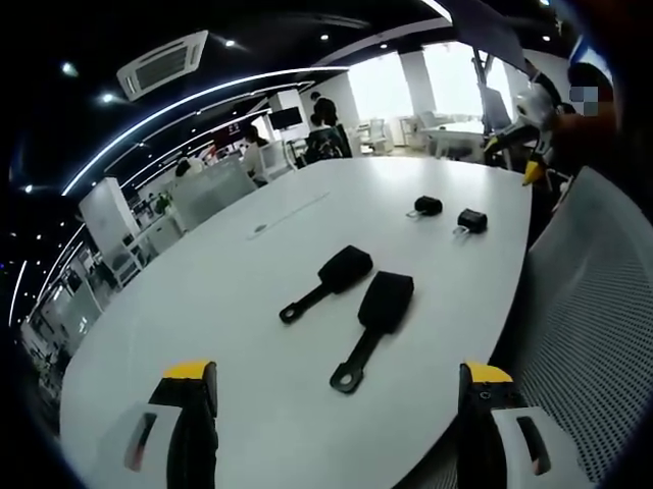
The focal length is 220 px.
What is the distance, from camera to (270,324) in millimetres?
295

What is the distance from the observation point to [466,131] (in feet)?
5.180

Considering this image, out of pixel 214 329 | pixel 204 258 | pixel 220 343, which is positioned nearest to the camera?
pixel 220 343

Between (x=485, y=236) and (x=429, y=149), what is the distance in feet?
7.513

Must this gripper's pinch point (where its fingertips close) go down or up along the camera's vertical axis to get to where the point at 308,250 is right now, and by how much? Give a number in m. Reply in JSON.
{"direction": "up", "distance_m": 0.079}

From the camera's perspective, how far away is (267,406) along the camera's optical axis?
19.4 cm

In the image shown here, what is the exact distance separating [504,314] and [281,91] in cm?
642.1

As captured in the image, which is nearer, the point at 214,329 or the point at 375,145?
the point at 214,329

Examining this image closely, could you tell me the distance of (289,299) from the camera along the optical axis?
327 millimetres

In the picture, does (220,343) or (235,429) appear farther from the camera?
(220,343)

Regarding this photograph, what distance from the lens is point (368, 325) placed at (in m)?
0.241

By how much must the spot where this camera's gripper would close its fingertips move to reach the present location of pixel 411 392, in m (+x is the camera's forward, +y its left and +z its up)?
(0.059, -0.069, -0.071)

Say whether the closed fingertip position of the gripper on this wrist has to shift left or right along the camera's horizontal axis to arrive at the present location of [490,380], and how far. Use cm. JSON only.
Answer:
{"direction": "right", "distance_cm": 6.8}

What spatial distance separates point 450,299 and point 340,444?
213mm

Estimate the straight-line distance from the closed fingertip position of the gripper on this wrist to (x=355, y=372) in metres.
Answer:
0.109

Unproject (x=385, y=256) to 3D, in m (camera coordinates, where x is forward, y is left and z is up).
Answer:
(0.348, -0.078, 0.007)

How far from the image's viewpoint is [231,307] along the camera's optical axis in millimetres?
348

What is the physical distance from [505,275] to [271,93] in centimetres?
650.5

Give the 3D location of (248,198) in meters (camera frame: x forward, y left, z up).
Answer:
(0.947, 0.428, 0.300)

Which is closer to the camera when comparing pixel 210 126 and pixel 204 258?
pixel 204 258

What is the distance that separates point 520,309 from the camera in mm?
202

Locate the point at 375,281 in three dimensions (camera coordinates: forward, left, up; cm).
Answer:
(26.8, -4.8, -2.7)

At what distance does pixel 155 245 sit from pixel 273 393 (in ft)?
9.865

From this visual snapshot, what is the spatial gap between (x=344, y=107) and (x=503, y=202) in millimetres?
5271

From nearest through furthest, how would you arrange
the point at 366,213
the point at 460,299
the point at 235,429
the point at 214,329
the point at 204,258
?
1. the point at 235,429
2. the point at 460,299
3. the point at 214,329
4. the point at 366,213
5. the point at 204,258

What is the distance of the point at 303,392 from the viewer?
20.3 cm

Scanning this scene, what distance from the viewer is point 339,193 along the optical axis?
637 mm
